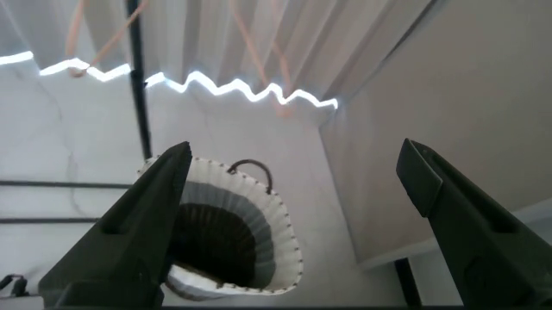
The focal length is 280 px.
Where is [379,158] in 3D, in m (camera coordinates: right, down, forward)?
(0.489, 0.014, 1.274)

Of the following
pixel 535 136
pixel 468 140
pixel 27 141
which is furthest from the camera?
pixel 27 141

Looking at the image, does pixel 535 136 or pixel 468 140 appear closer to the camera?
pixel 535 136

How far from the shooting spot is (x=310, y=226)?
1.335m

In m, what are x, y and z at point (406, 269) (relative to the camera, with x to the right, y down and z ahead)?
(0.629, 0.535, 1.290)

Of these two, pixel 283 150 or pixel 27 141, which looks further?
pixel 283 150

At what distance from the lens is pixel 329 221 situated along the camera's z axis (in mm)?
1378

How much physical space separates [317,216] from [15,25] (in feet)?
5.040

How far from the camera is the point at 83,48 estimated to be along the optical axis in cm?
127.8

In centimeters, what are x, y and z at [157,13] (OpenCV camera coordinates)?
(-48.6, -60.3, 117.9)

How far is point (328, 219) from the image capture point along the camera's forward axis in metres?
1.383

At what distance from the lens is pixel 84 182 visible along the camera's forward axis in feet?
3.635

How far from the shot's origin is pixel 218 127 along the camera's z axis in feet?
4.732

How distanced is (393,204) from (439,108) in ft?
1.402

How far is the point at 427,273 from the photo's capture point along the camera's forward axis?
1.188 metres

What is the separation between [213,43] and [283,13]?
0.380m

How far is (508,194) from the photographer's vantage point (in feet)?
2.731

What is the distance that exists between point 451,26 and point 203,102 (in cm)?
114.8

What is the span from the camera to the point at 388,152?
1.231m

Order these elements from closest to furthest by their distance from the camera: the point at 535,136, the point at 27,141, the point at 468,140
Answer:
1. the point at 535,136
2. the point at 468,140
3. the point at 27,141

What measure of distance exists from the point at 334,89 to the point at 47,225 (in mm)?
1433

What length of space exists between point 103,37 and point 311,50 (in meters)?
0.962

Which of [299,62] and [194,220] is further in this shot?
[299,62]
